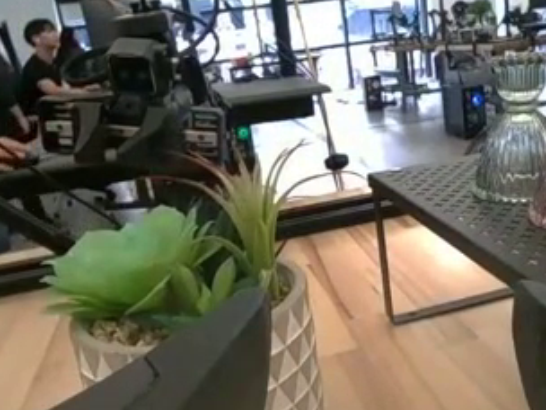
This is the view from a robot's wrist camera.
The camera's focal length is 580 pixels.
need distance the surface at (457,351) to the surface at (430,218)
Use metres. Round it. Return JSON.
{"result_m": 0.14}
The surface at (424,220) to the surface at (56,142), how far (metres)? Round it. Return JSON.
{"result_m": 0.40}
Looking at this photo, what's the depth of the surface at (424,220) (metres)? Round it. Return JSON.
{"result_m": 0.38}
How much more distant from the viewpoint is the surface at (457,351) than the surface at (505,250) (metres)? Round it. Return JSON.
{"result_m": 0.16}
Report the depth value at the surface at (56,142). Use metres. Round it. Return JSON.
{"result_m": 0.62}
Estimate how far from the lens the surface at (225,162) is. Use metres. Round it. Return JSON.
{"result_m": 0.60}
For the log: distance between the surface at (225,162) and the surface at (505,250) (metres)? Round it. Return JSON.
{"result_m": 0.35}
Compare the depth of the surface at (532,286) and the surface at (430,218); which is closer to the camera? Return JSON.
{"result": "surface at (532,286)"}
